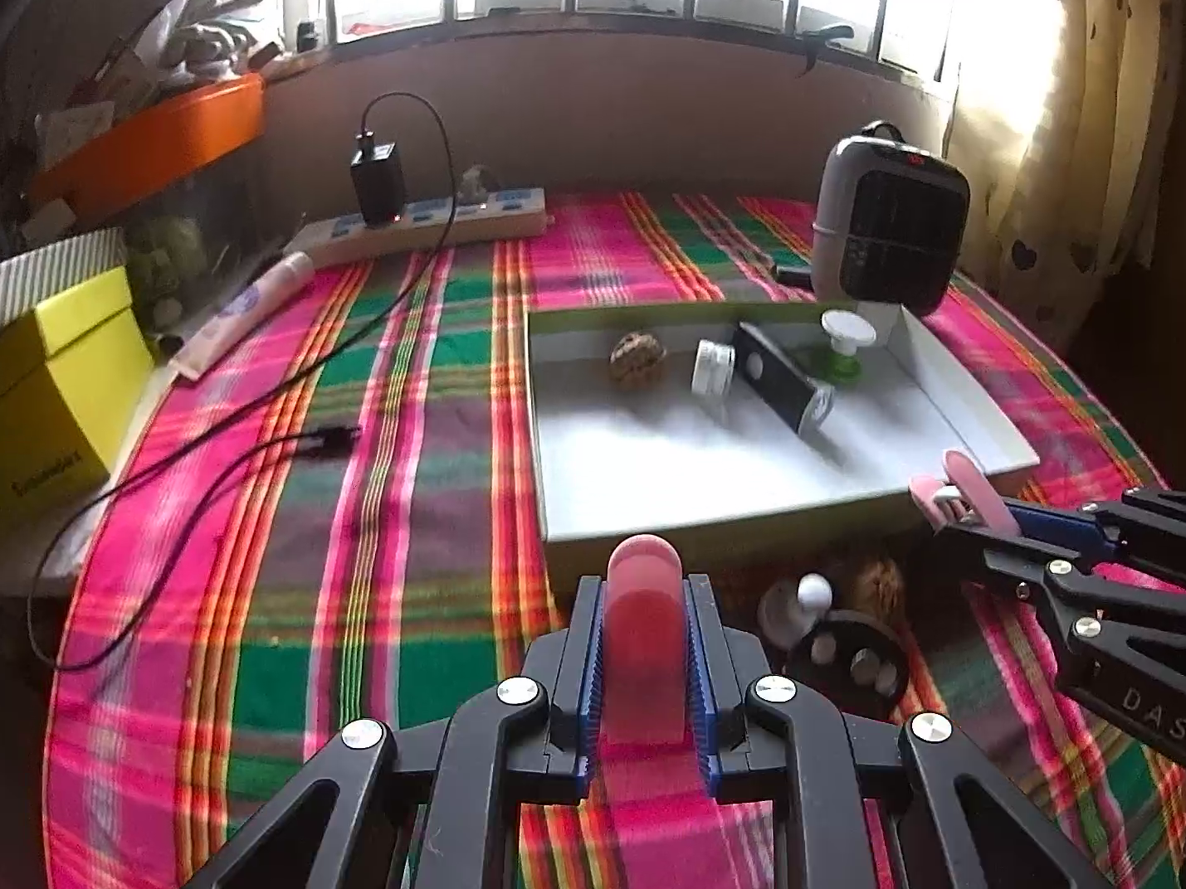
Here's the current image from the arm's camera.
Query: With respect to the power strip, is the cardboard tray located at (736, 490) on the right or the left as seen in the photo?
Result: Right
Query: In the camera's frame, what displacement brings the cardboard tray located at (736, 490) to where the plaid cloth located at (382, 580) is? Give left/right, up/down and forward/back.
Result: 14.5 centimeters to the left, 3.4 centimeters down, 4.2 centimeters back
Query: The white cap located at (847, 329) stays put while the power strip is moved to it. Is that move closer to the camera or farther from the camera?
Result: Closer
